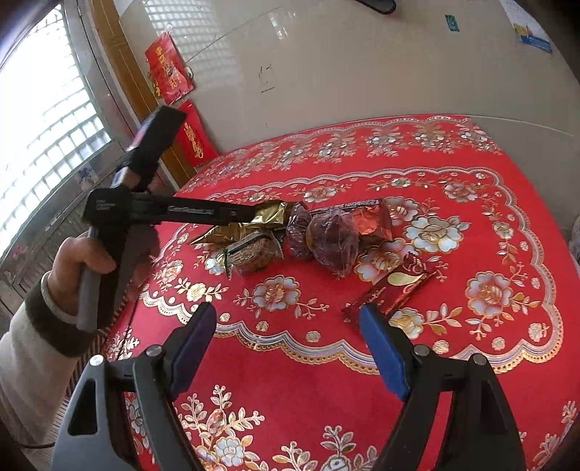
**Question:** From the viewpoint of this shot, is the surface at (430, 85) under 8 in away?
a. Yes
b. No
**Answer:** b

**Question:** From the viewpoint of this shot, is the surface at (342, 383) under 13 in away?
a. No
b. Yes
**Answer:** b

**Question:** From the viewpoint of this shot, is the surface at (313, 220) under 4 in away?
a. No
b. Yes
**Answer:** a

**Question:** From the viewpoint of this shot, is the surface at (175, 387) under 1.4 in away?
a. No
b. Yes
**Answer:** a

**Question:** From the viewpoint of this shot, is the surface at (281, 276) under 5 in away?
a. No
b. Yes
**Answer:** a

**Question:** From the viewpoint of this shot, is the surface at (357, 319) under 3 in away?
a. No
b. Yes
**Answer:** a

